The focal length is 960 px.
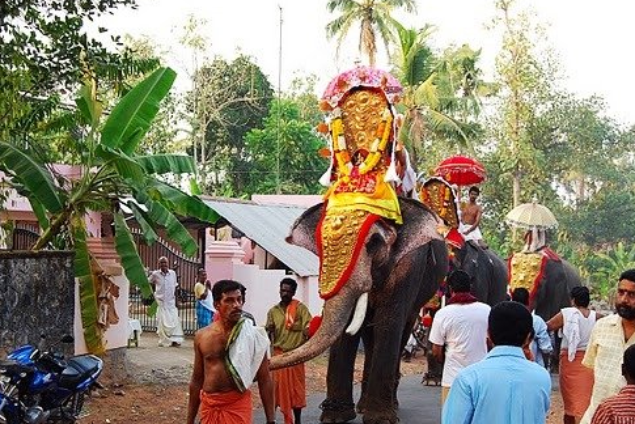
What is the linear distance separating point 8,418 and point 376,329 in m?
3.78

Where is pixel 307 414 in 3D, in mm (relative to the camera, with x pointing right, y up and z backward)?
(-119, -2293, -10842)

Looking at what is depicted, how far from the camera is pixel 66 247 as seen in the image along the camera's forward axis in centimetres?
1257

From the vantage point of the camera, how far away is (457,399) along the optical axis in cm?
397

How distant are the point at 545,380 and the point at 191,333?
52.2 feet

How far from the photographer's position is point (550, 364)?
1451 cm

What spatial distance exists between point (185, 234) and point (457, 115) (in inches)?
874

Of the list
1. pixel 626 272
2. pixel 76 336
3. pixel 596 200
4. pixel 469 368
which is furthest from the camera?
pixel 596 200

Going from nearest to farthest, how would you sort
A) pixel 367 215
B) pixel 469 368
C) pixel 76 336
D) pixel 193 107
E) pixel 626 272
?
pixel 469 368
pixel 626 272
pixel 367 215
pixel 76 336
pixel 193 107

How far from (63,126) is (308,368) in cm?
545

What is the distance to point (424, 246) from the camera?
10.3m

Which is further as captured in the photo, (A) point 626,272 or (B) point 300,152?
(B) point 300,152

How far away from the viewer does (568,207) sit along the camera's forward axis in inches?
1813

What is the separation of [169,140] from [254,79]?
5.27 meters

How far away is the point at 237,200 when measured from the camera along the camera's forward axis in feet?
69.3

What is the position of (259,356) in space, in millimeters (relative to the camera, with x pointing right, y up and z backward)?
(-352, -884, -5840)

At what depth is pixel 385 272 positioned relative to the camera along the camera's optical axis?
996 centimetres

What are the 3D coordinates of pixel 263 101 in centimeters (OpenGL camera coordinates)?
(-225, 463, -4013)

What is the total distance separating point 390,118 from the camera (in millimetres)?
10201

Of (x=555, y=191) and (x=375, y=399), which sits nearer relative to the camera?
(x=375, y=399)

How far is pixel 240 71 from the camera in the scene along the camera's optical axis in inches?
1504

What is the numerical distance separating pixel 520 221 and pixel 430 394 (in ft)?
12.1

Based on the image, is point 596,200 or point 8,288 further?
point 596,200
